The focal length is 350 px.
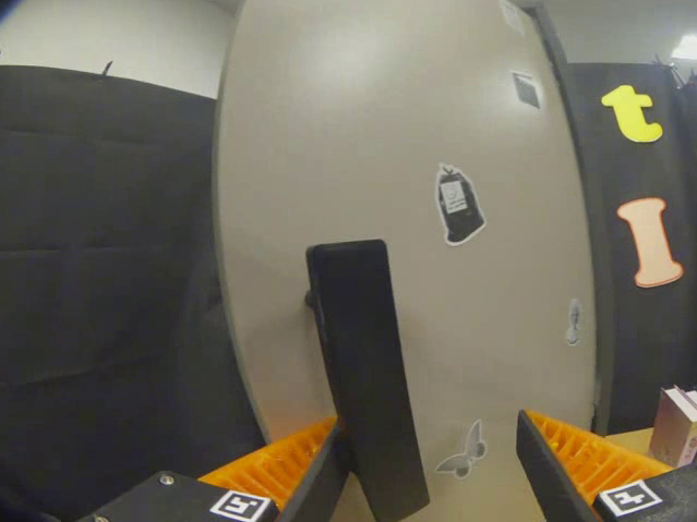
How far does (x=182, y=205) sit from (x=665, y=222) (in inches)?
60.46

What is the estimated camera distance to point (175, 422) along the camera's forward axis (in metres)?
0.934

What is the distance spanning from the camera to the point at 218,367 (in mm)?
1123

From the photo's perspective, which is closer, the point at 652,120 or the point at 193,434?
the point at 652,120

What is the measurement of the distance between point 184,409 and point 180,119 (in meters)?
1.120

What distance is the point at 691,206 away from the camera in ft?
2.114

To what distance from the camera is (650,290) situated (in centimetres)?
71.6

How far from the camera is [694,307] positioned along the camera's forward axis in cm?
63.4

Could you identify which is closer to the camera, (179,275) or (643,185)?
(643,185)

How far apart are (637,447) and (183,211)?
1.507 m

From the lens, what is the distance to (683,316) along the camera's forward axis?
65.3cm

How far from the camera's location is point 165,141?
1033 millimetres

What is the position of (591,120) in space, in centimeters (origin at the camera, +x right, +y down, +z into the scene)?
(71.3, -50.9, 80.1)

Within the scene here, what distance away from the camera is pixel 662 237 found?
2.294 feet

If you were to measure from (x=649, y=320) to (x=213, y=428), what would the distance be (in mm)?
1456

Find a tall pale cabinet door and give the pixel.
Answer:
(395, 132)

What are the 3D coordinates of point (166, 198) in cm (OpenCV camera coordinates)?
(-63.1, -22.7, 105.2)
